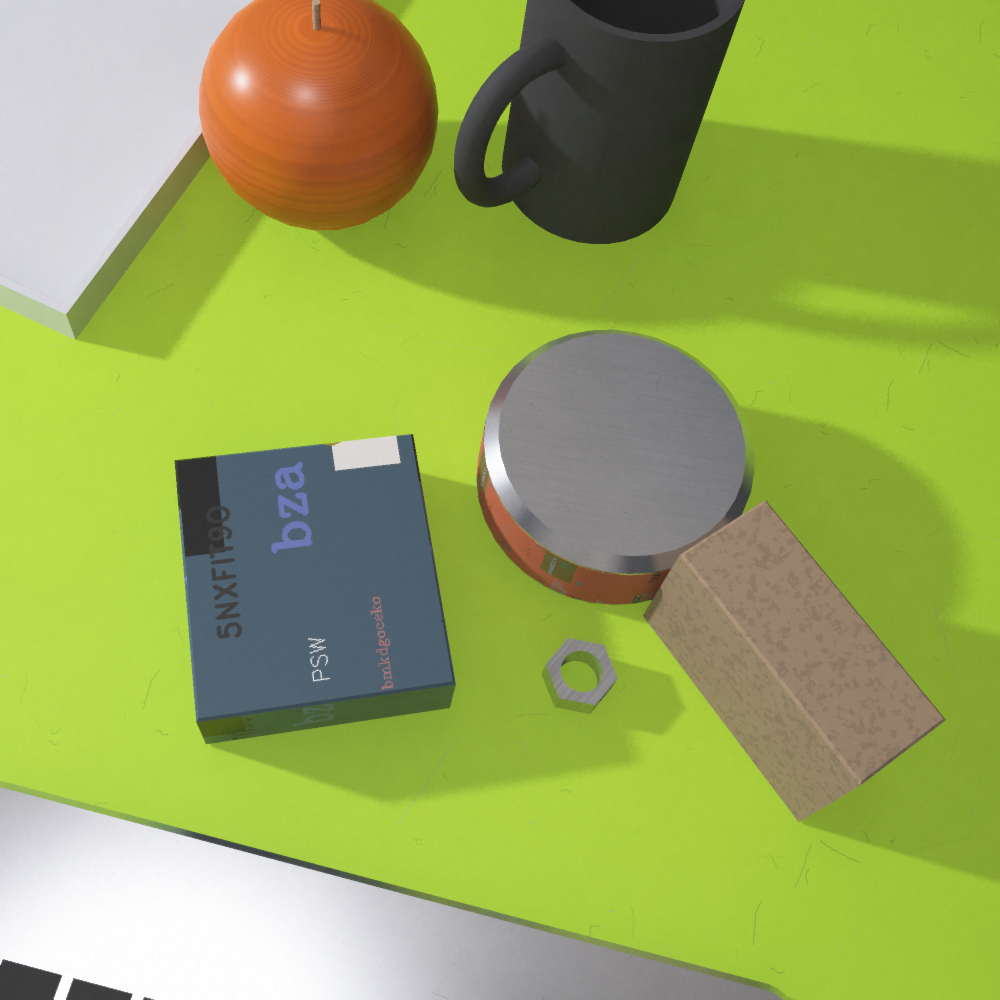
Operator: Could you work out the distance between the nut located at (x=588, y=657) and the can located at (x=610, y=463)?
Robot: 6.0 centimetres.
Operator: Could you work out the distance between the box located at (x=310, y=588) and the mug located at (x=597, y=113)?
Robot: 17.5 centimetres.
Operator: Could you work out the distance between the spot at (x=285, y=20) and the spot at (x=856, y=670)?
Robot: 26.1 centimetres.
